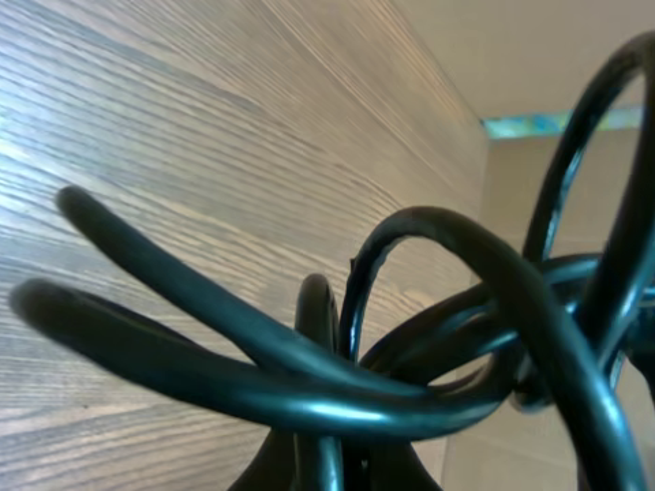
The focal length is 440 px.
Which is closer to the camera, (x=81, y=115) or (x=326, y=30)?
(x=81, y=115)

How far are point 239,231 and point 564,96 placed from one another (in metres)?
0.629

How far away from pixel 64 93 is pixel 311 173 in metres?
0.252

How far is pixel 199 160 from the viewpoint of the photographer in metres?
0.388

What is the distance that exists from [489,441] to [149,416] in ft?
2.054

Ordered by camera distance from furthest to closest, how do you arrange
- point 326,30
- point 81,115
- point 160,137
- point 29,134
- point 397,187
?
point 397,187 > point 326,30 > point 160,137 > point 81,115 > point 29,134

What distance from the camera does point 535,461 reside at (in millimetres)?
716

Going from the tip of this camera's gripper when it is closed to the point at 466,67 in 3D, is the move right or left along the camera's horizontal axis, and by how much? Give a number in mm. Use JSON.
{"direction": "right", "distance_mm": 224}

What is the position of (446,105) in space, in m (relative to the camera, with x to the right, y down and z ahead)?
(0.206, -0.241, 0.754)

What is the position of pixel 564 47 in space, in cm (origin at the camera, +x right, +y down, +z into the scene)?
(34.5, -28.9, 62.5)

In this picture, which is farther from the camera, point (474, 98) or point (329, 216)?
point (474, 98)

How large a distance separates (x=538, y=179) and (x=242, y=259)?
2.148ft

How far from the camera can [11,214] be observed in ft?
0.937

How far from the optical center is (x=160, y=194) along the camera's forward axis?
1.186 feet

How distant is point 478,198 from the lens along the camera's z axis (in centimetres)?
88.4

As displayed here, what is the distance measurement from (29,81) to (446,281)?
0.662 m

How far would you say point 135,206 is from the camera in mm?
346

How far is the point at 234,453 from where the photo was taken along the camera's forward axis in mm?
430

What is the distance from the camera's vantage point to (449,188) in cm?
77.9

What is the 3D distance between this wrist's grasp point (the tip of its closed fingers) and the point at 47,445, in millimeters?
304

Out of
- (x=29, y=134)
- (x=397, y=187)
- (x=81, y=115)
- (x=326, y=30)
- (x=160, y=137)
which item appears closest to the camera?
(x=29, y=134)

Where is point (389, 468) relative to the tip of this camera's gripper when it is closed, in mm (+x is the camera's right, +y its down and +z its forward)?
(5, -3, -34)

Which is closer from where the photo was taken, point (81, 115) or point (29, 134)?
point (29, 134)

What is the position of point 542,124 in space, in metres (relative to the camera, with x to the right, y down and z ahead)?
(0.419, -0.235, 0.841)

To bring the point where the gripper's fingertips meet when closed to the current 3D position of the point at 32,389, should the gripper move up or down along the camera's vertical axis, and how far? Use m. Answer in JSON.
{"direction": "down", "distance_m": 0.061}

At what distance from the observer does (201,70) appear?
38.4 centimetres

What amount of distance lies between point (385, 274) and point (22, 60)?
46.4 cm
